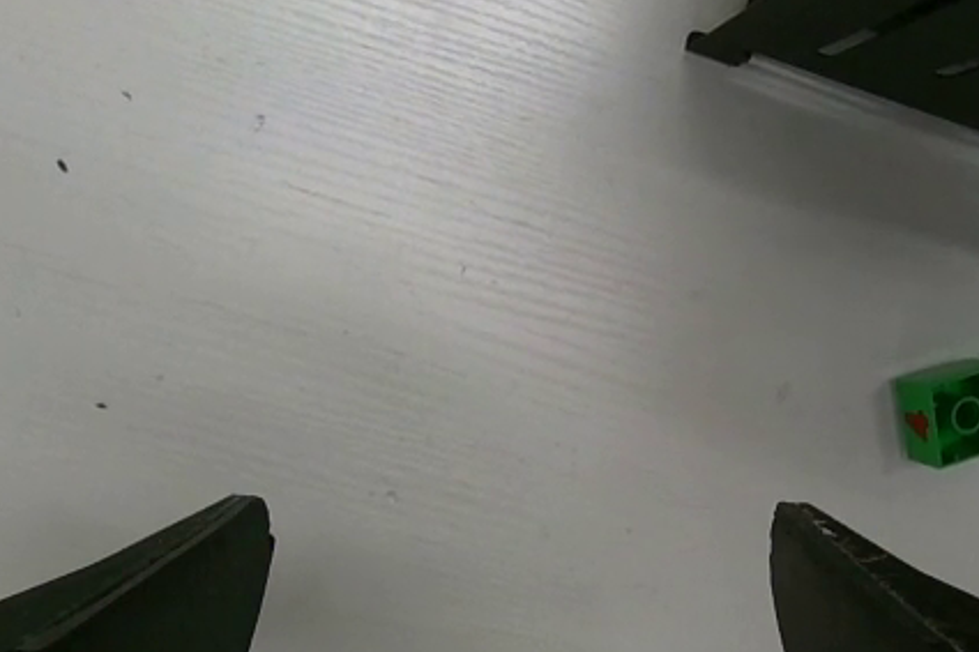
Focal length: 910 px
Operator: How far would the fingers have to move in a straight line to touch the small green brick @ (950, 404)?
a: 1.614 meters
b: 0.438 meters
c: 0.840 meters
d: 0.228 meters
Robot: d
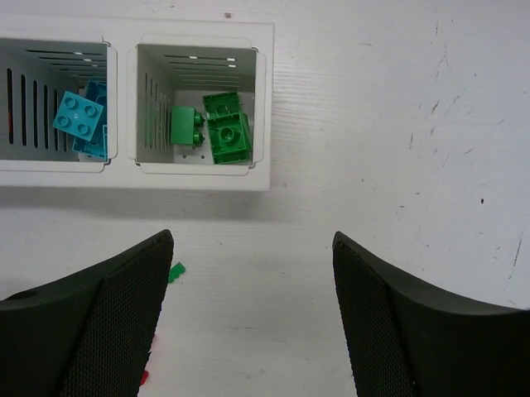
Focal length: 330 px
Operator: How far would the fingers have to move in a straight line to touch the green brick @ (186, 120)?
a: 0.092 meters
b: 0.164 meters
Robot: b
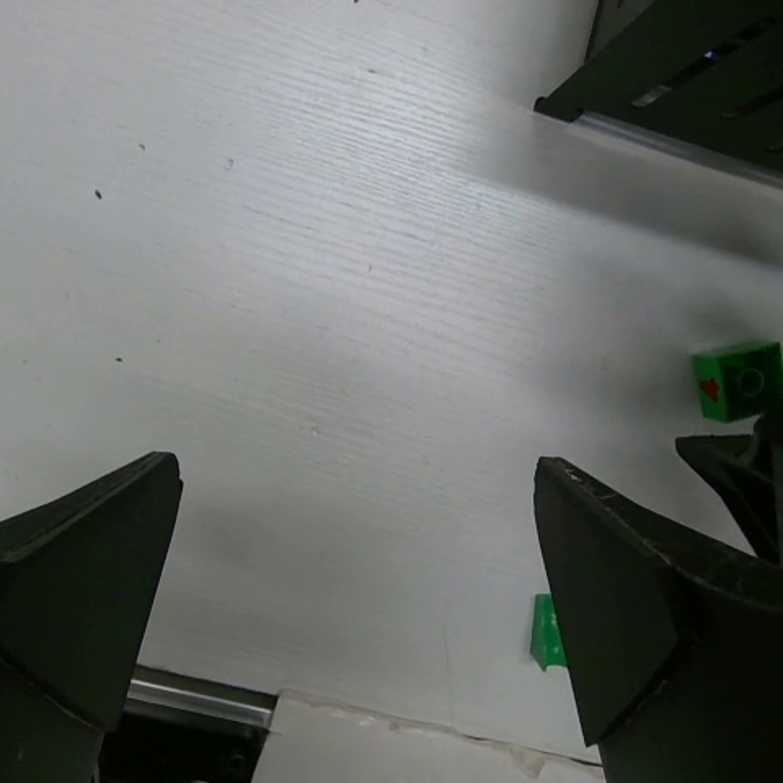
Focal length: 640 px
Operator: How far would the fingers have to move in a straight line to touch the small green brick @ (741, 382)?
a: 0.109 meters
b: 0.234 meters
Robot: b
